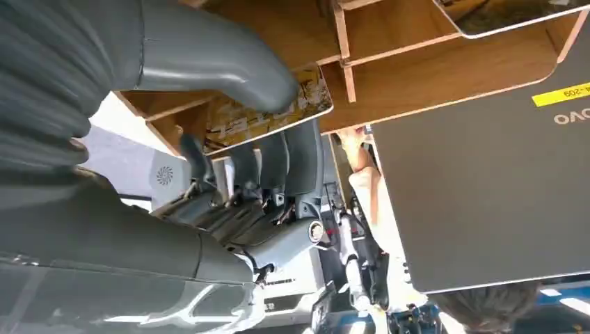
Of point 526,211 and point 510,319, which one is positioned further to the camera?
point 510,319

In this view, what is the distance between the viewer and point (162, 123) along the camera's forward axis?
0.162 meters

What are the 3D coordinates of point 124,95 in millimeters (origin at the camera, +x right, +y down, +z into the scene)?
(-79, -34, 139)

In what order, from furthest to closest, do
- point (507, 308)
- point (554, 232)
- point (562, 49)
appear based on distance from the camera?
point (507, 308)
point (554, 232)
point (562, 49)

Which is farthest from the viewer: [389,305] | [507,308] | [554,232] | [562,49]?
[389,305]

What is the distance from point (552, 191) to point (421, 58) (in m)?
0.175

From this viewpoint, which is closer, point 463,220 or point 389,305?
point 463,220

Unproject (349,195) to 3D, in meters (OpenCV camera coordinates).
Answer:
(0.381, 0.187, 2.129)

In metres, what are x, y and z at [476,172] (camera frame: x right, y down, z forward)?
(0.160, 0.002, 0.263)

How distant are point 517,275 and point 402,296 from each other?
5.985 ft

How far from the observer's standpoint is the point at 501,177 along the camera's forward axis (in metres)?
0.255

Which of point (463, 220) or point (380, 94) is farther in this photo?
point (463, 220)

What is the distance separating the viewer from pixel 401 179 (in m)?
0.281

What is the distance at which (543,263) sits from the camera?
0.221 meters

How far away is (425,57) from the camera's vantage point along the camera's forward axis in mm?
164

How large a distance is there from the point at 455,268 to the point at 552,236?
75 millimetres

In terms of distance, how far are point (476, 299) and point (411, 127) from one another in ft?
1.477

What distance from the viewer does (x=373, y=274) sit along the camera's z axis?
1.951m

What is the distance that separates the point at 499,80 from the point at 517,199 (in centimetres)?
14.3

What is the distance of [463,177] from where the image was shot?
26.5 centimetres

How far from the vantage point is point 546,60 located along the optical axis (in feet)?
0.480

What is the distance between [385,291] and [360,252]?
0.914 feet

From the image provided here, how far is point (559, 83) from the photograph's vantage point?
0.275 m
